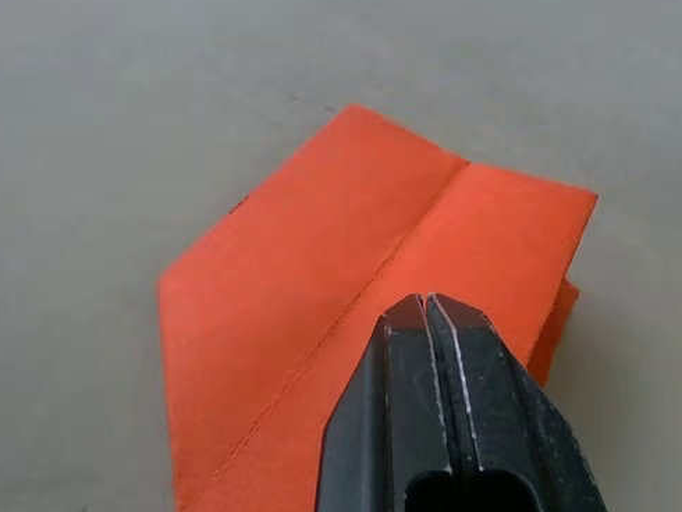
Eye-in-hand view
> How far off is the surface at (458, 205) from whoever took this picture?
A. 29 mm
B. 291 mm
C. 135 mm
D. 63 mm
C
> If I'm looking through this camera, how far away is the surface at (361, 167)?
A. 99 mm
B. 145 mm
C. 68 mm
B
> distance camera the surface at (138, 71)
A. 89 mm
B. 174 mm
B
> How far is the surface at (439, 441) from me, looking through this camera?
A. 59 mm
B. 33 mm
A
